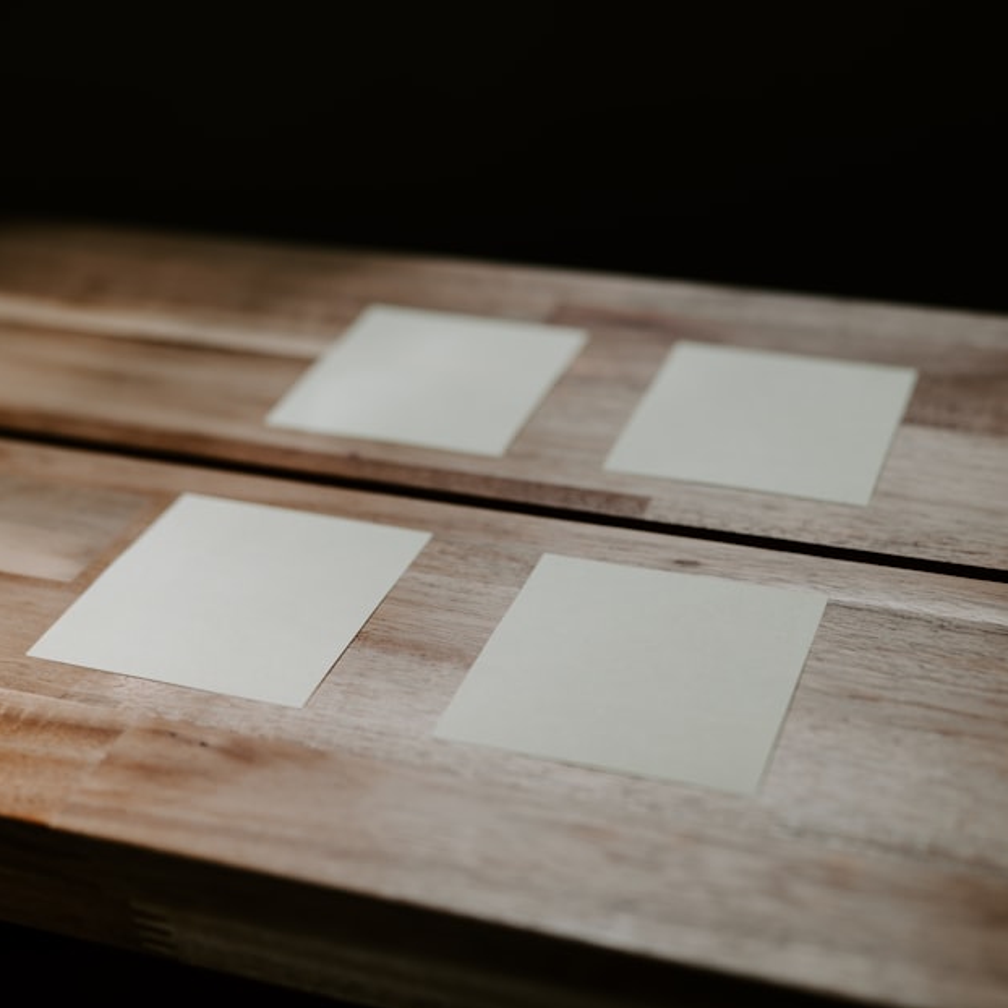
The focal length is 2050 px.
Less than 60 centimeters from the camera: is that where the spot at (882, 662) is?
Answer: yes
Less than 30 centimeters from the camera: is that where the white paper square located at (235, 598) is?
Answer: no
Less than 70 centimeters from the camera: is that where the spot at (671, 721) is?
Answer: yes
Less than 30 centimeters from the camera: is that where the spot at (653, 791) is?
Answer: no
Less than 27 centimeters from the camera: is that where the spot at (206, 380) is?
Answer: no
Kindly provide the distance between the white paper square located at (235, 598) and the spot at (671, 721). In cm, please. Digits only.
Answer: 12.3
